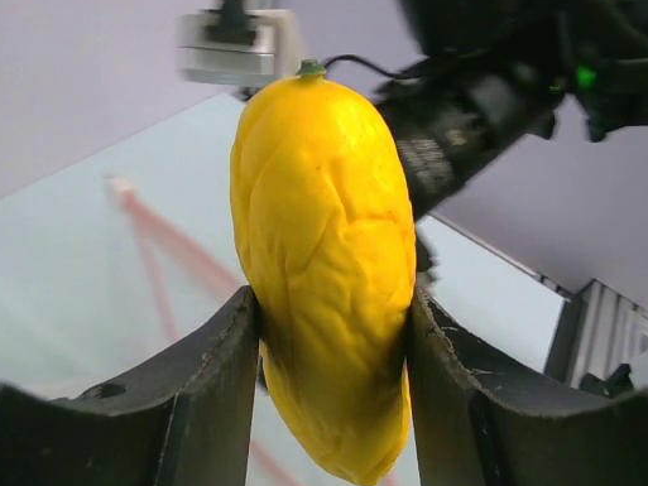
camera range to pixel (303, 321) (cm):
12
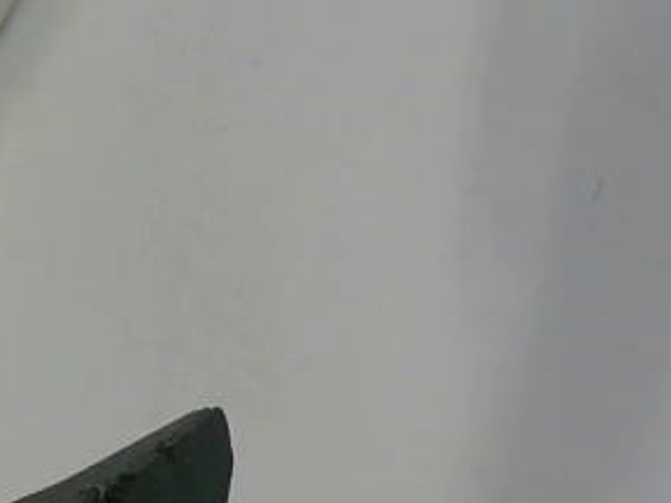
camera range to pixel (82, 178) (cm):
47
